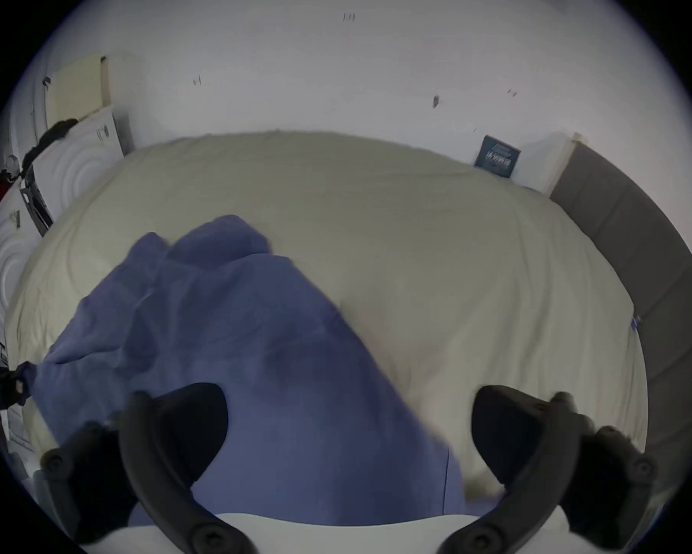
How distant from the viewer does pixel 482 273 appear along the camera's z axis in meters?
0.264

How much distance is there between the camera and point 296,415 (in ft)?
0.542

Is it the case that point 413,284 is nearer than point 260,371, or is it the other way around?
point 260,371

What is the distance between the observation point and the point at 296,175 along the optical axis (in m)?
0.392

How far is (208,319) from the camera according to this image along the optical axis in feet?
0.708

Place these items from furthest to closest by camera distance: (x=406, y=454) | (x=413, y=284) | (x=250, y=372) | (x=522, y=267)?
(x=522, y=267), (x=413, y=284), (x=250, y=372), (x=406, y=454)

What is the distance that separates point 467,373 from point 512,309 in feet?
0.407

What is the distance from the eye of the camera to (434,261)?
0.269 meters

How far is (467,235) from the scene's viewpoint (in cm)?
31.5

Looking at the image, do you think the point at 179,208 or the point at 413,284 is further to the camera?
the point at 179,208

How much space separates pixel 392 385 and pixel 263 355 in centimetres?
12.6

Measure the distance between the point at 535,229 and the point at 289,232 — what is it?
1.714ft

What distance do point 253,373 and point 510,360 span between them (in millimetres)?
274

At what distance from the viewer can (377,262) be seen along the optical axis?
10.14 inches

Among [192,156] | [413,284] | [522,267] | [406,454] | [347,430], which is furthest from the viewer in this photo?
[192,156]

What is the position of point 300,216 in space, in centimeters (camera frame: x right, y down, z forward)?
(-6.5, -8.6, 30.2)

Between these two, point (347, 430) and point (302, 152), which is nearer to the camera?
point (347, 430)

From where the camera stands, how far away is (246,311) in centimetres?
22.6

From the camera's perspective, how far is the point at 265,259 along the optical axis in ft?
0.783

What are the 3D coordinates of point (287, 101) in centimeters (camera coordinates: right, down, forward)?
(-22.4, -67.1, 64.2)

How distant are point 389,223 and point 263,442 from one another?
0.311 m

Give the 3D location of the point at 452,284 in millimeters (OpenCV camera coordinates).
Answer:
(130, 9, 246)

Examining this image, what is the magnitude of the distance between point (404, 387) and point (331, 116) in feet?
2.858
